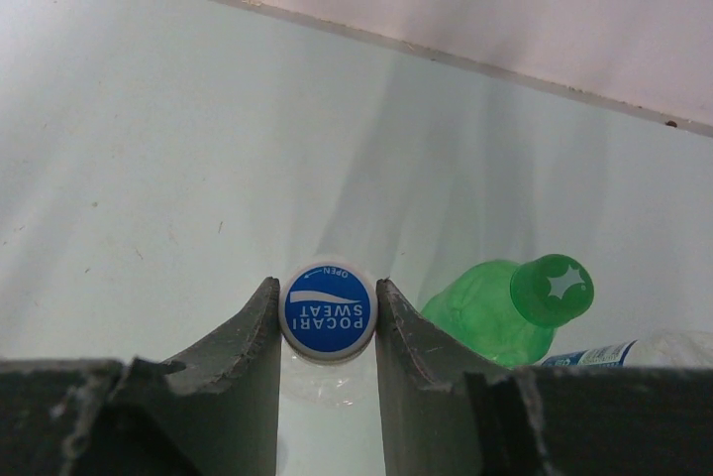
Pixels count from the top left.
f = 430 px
If the bottle at (502, 307) is struck on the side facing toward the blue cap at (327, 299), which way does it get knocked from the camera's view, right or left? right
If a cloth is pulled across the picture starting from the right edge, which gets covered first: the blue cap at (327, 299) or the bottle at (502, 307)? the bottle
Flicking between left and right images of a stereo camera here, which would appear to jump more: the blue cap at (327, 299) or the bottle at (502, 307)? the blue cap
